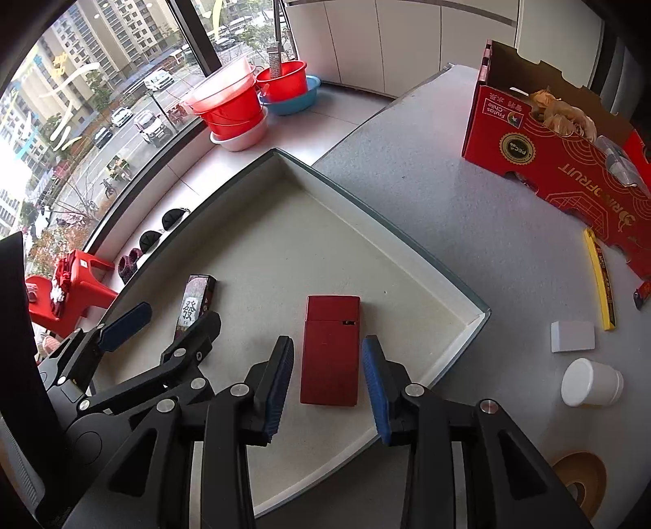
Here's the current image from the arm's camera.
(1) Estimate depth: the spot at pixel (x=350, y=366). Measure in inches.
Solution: 5.5
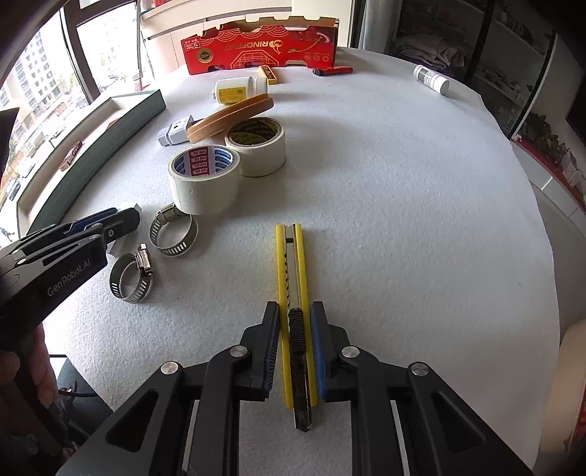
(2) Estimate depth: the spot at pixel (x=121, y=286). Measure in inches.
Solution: 5.2
